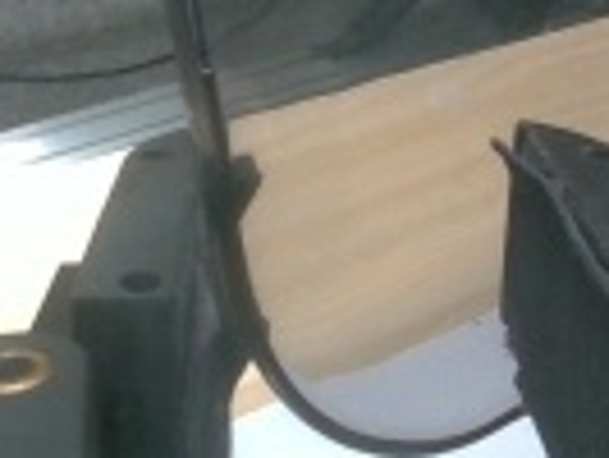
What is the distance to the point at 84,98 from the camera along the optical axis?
127.5cm

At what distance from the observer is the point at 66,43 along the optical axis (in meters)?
1.337

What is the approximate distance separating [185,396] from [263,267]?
23 mm

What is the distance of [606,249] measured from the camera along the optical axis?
8.3 centimetres

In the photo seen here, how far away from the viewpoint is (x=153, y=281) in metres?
0.080

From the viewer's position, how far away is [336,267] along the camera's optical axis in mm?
107

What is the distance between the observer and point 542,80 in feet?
0.407

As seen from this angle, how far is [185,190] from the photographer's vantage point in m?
0.092

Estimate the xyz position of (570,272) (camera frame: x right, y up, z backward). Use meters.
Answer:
(0.023, -0.004, -0.087)

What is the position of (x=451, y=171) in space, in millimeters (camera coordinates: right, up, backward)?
(17, 7, -114)

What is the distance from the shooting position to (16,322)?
234 millimetres

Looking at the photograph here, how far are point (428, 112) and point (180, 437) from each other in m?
0.049

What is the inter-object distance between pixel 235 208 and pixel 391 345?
0.099 feet

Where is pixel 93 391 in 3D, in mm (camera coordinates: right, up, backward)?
(-15, -11, -71)

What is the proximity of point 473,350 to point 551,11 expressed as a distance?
4.3 centimetres

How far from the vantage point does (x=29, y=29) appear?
134.0cm
